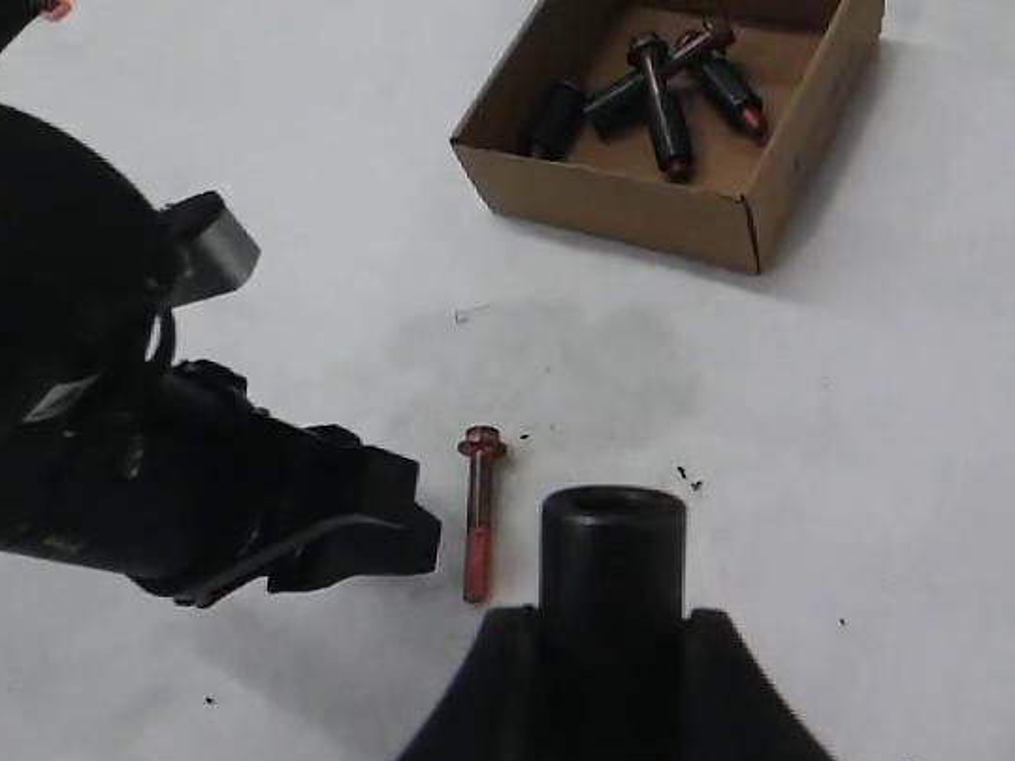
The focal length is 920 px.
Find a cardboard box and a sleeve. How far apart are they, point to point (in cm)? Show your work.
Cardboard box: pixel (614, 198), depth ≈ 41.2 cm
Sleeve: pixel (612, 554), depth ≈ 10.4 cm
Difference in the image plane ≈ 11.2 cm
Depth difference = 41.2 - 10.4 = 30.8 cm
Straight-line distance = sqrt(difference in the image plane^2 + depth difference^2) = sqrt(11.2^2 + 30.8^2) = 32.8 cm
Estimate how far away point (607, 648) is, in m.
0.104
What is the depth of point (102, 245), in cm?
20.5
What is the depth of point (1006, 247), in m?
0.387
